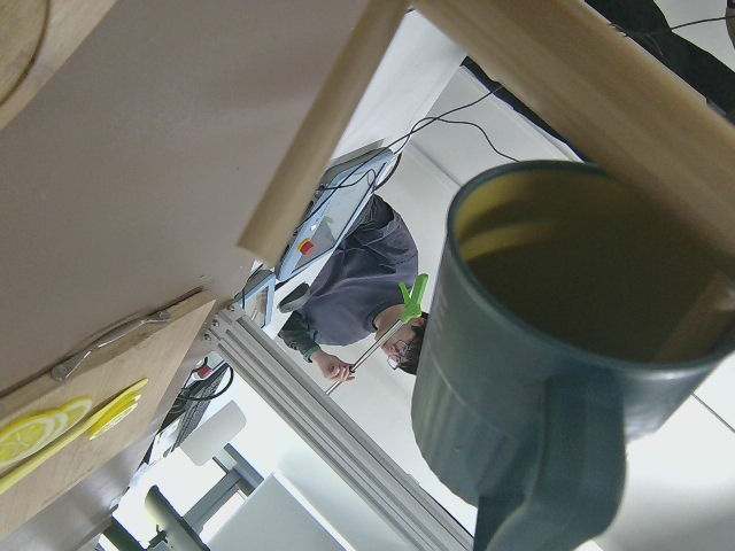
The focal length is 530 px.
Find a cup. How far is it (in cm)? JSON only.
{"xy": [552, 362], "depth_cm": 12.1}
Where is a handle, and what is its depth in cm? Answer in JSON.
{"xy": [570, 502], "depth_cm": 11.2}
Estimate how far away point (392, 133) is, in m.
1.08
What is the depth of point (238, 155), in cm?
41.0
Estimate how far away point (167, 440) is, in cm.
123.1
